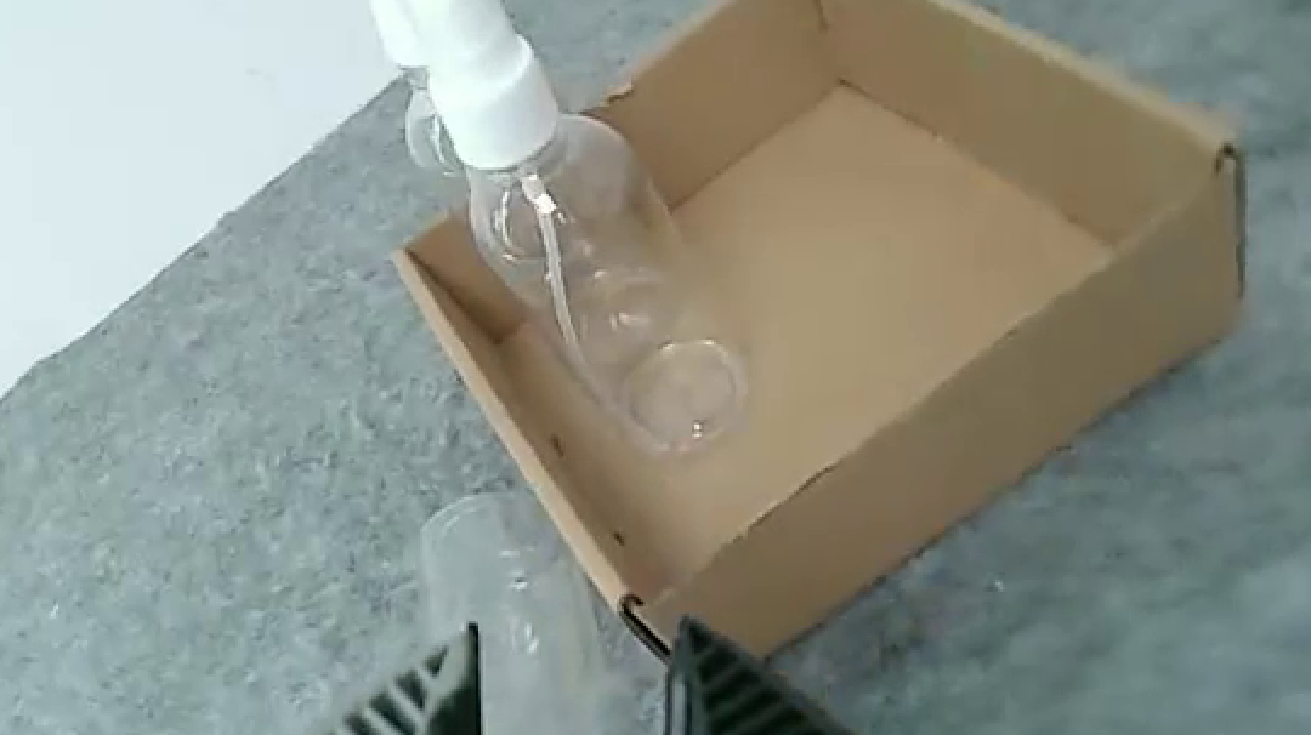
Before I pick it up, is the bottle at pixel (571, 219) wider than 2 centimeters?
yes
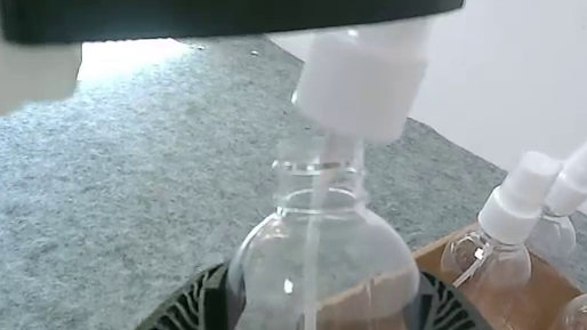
Before I pick it up, is the cap at pixel (508, 216) wider than 0.8 centimeters?
yes
